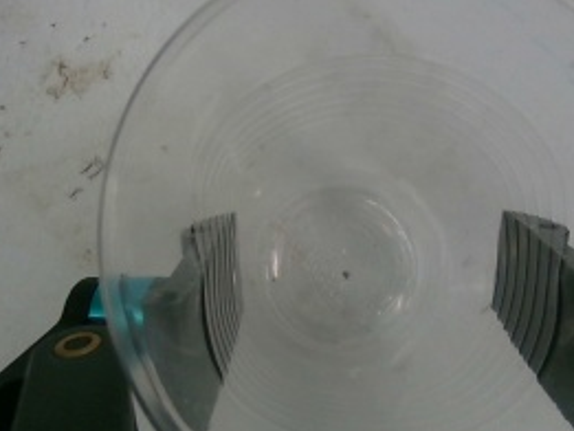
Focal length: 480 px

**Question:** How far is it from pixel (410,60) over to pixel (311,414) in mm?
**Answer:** 112 millimetres

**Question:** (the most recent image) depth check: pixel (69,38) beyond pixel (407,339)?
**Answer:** yep

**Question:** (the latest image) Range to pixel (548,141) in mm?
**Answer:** 147 millimetres

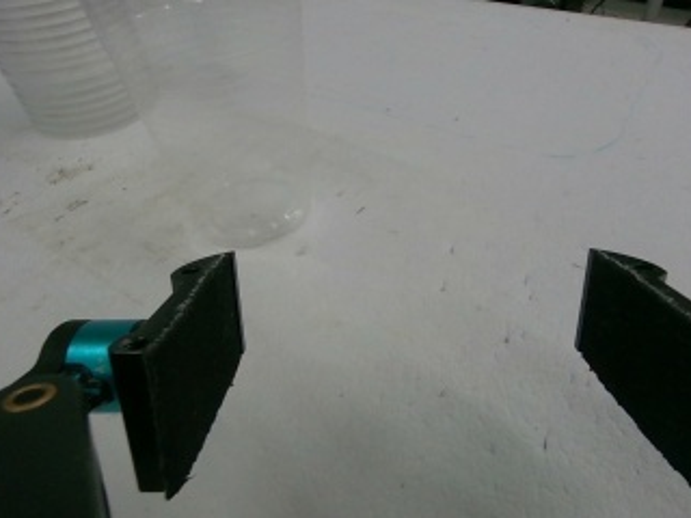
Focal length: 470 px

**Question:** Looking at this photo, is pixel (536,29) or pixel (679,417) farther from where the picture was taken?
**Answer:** pixel (536,29)

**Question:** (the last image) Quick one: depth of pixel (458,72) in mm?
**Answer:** 284 millimetres

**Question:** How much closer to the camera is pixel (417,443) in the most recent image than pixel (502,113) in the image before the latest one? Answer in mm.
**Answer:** 27 millimetres

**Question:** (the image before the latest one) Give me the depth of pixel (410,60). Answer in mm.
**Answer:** 154 millimetres

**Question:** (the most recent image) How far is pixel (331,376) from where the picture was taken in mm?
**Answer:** 139 millimetres

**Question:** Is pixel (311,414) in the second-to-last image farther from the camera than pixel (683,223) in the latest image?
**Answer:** nope

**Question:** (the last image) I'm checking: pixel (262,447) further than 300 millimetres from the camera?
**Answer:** nope

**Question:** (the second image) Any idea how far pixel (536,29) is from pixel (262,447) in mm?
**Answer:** 335 millimetres

